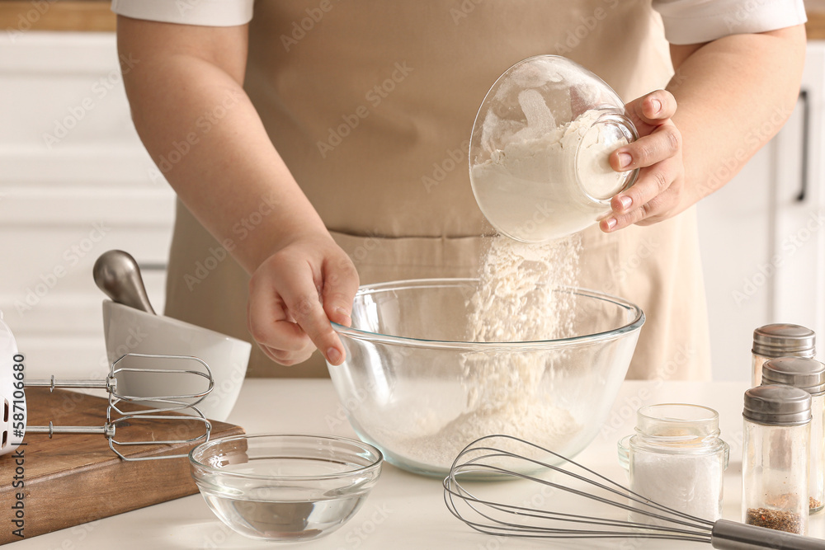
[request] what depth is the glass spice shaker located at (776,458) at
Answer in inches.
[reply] Around 36.1 inches.
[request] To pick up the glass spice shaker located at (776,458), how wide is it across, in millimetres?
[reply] 46 millimetres or so.
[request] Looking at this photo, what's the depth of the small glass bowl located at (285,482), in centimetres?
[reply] Its depth is about 91.1 centimetres.
